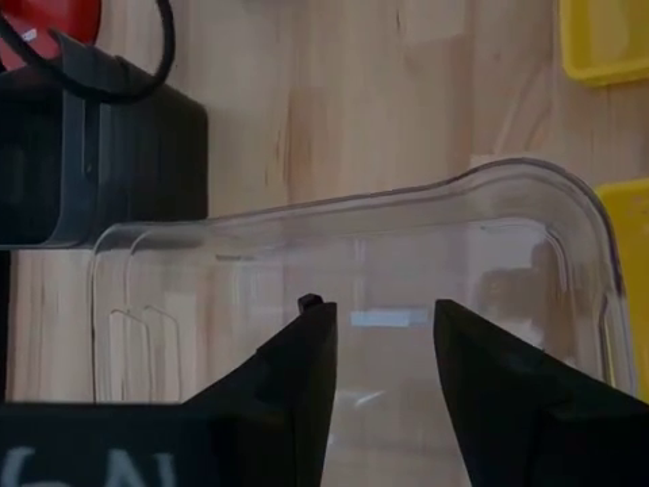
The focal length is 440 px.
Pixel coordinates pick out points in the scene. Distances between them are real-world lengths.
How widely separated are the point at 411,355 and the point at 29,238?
363mm

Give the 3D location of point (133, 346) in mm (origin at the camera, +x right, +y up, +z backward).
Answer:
(-180, -98, -424)

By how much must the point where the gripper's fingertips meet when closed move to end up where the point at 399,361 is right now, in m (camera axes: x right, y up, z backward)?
(0.036, -0.064, -0.197)

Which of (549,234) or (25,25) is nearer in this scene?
(549,234)

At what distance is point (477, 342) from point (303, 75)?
1.031 feet

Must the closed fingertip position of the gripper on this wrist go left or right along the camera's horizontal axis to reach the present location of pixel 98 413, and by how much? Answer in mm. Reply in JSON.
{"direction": "left", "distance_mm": 35}

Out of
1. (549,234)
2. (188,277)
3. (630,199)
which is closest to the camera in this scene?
(630,199)

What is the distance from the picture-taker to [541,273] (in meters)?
0.265

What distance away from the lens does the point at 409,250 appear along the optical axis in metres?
0.306

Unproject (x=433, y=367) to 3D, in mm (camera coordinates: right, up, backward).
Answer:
(75, -85, -295)

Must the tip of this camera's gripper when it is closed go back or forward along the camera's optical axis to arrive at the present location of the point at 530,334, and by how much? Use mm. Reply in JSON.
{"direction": "forward", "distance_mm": 159}

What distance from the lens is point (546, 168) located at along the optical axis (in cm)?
26.7

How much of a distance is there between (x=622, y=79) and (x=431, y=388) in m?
0.219

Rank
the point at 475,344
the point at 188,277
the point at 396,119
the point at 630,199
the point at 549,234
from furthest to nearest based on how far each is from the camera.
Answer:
the point at 188,277 → the point at 396,119 → the point at 549,234 → the point at 630,199 → the point at 475,344

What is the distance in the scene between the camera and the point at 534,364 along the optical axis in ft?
0.229

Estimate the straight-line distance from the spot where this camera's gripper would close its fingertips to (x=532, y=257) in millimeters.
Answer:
197

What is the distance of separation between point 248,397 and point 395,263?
0.257 meters

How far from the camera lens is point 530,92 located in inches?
10.73

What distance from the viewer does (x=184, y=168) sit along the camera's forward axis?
35.7cm

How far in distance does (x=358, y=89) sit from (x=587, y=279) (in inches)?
8.06

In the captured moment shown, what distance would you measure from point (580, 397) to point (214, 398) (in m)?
0.052

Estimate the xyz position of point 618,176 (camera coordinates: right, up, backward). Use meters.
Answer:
(0.175, 0.040, -0.248)

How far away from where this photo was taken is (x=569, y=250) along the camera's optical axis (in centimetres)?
25.9

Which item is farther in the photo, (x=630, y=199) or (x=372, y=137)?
(x=372, y=137)

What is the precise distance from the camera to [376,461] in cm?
31.0

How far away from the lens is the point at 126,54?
1.465ft

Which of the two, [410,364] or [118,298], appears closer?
[410,364]
